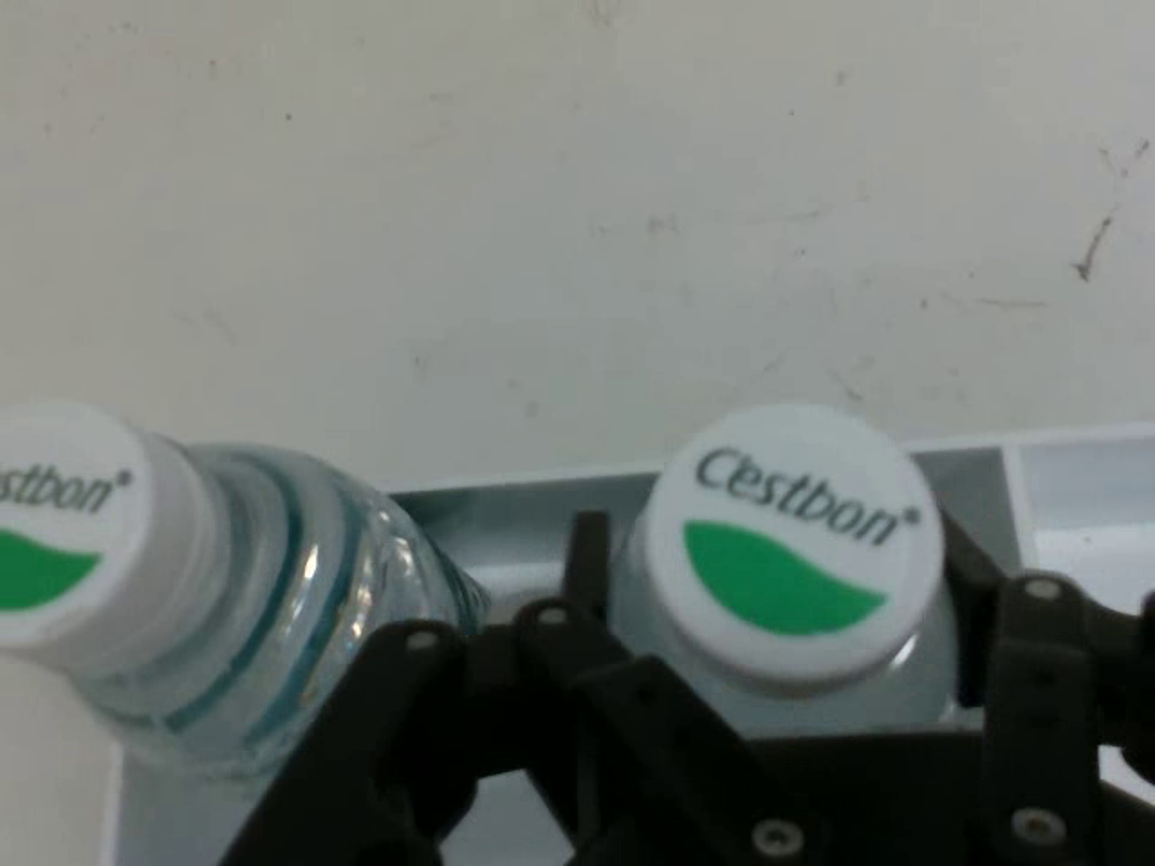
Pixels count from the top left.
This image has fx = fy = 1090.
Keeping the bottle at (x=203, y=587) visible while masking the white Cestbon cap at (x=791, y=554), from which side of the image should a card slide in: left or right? right
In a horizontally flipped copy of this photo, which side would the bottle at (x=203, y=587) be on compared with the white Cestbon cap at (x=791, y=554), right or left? right
